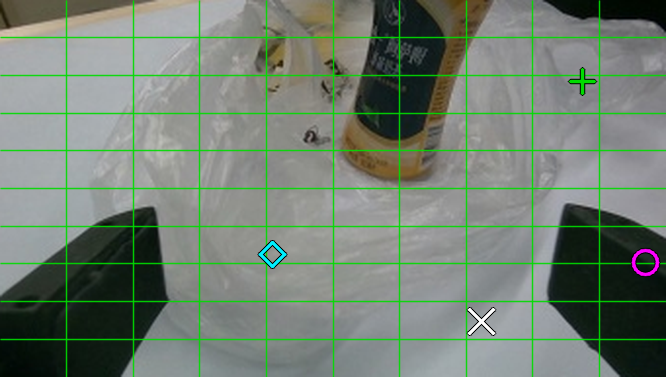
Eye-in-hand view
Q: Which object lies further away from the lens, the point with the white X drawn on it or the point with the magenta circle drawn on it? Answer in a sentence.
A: The point with the white X drawn on it is more distant.
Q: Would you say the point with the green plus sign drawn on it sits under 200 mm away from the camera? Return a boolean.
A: false
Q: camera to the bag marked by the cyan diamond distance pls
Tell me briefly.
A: About 208 mm.
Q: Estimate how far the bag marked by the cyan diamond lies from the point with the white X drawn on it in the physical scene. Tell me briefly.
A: Looks like 108 mm.
